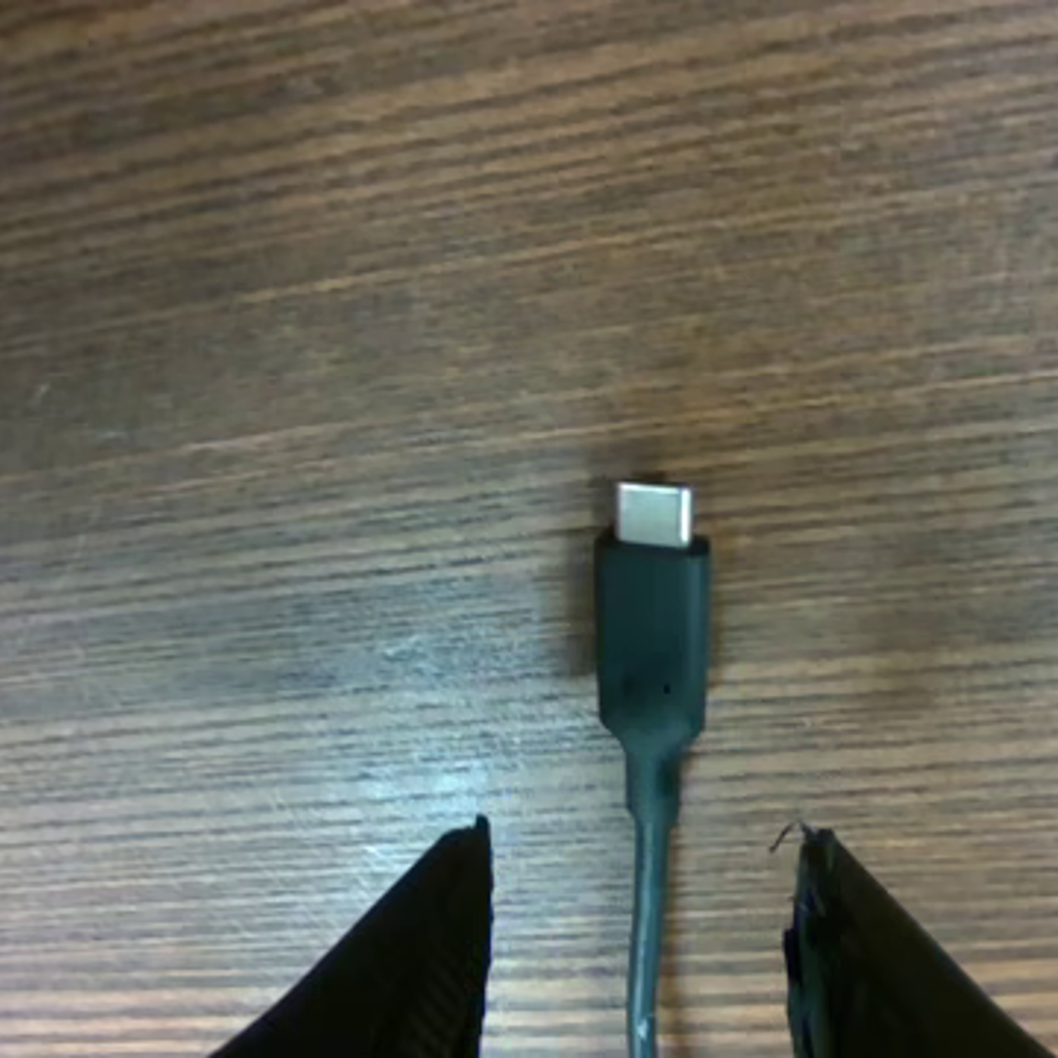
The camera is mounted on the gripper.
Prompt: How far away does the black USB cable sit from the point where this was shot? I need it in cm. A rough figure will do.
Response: 10 cm

